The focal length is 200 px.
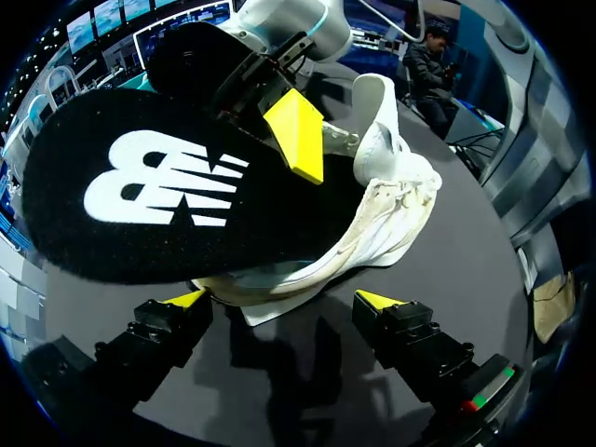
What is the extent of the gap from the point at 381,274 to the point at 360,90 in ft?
0.566

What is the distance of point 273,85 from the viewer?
95 mm

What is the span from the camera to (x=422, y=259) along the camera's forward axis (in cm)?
19.4

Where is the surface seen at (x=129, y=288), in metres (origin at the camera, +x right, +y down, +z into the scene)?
(-0.203, 0.082, 0.174)

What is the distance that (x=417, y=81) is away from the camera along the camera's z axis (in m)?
0.983

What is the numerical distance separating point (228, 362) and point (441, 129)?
149.9cm

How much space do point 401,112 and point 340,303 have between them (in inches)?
18.80

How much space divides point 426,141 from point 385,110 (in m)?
0.362

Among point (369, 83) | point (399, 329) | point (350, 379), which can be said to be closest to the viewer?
point (399, 329)

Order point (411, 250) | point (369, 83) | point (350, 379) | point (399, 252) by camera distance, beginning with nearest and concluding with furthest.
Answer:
1. point (369, 83)
2. point (350, 379)
3. point (399, 252)
4. point (411, 250)

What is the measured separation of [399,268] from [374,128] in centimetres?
16.6

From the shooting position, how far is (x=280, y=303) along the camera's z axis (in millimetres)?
165

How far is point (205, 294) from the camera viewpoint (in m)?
0.104

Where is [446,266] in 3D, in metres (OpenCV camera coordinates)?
(0.194, 0.055, 0.187)

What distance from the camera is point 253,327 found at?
164 millimetres

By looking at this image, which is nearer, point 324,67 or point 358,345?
point 358,345

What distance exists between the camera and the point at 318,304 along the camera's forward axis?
0.175 metres

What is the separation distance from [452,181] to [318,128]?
332 mm

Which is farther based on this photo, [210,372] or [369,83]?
[210,372]

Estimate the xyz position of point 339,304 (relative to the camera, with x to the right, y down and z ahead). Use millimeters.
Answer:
(46, 79, 175)

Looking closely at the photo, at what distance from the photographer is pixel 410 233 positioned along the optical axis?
0.163m

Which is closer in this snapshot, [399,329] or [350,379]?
[399,329]

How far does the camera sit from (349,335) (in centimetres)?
15.8
